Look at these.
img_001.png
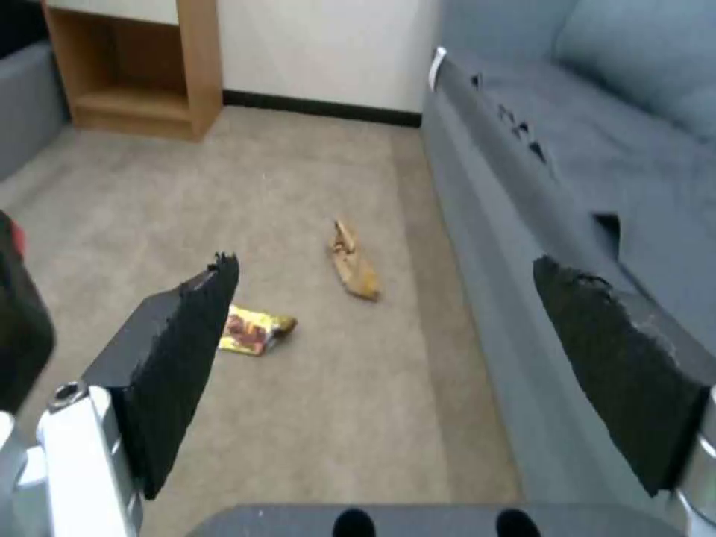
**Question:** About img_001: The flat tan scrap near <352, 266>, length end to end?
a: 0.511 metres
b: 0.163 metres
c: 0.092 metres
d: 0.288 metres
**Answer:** b

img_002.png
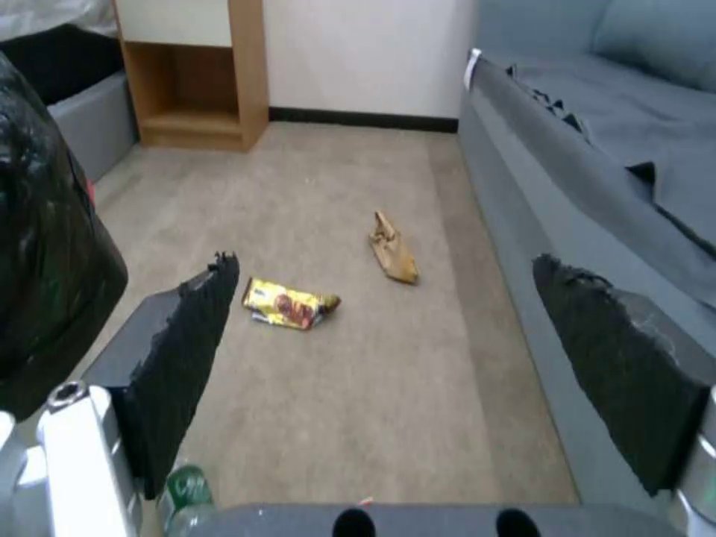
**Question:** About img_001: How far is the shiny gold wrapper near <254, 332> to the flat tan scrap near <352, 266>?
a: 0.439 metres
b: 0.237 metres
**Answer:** b

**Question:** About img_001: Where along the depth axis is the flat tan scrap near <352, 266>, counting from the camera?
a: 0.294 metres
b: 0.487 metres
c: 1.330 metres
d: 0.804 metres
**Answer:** d

